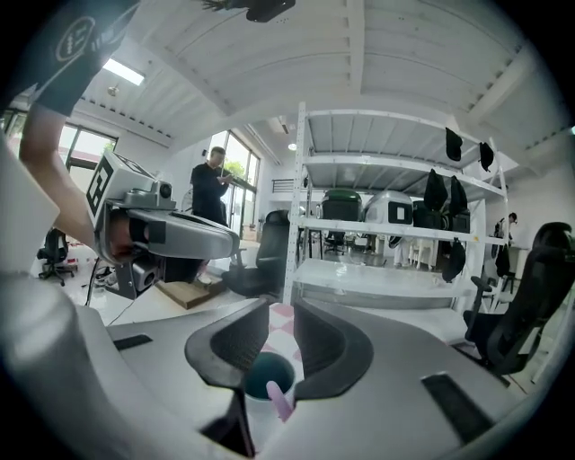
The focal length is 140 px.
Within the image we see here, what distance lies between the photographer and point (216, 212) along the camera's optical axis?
1654 mm

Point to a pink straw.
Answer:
(280, 401)

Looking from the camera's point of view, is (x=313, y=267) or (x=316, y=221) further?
(x=313, y=267)

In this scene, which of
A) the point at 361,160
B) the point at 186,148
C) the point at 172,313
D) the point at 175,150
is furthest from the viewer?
the point at 186,148

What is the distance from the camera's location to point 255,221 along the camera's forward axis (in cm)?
609.7

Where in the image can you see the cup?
[261, 376]

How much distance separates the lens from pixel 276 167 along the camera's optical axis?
651.2 centimetres

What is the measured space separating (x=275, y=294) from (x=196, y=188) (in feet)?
4.785

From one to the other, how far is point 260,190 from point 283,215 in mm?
4948

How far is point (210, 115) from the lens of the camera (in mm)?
1759

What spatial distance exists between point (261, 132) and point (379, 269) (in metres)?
5.836

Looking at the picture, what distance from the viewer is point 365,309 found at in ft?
3.982

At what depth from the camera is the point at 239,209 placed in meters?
5.491

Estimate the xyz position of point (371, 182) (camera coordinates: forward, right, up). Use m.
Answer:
(1.103, 0.778, 0.431)

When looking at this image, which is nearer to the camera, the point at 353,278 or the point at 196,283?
the point at 353,278

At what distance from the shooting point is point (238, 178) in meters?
5.068

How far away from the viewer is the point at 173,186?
2.621m

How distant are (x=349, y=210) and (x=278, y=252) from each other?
81.9cm

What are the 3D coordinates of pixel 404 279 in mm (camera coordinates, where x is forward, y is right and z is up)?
(826, 913, -392)
